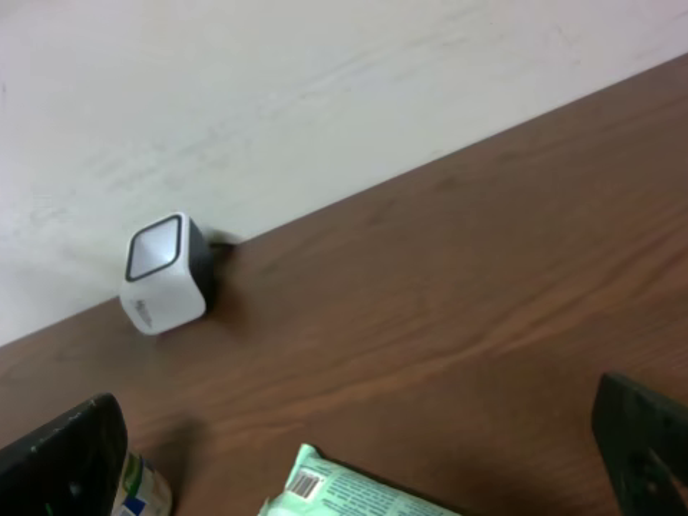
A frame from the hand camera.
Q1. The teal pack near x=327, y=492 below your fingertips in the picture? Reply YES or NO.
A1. YES

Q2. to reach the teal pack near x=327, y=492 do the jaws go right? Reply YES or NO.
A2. NO

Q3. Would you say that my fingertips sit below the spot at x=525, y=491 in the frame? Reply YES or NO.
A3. NO

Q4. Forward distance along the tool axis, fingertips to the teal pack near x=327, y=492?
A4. 10.2 cm

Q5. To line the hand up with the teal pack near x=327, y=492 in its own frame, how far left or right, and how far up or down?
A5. 1.1 cm to the left and 14.8 cm down

